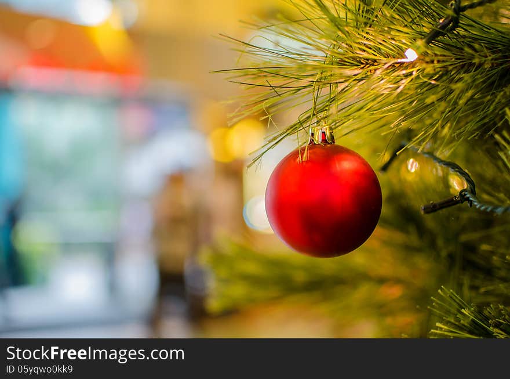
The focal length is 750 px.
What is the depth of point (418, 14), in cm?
39.8
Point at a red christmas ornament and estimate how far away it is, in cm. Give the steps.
Location: (323, 198)
Edges: (316, 128), (329, 257)
Size in the image = sqrt((329 - 316)**2 + (257 - 128)**2) = 130 px
True size ~ 6.8 cm
Depth = focal length * true size / size in the image = 750 * 6.8 / 130 = 39.2 cm
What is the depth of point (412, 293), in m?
0.456
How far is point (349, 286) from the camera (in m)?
0.470
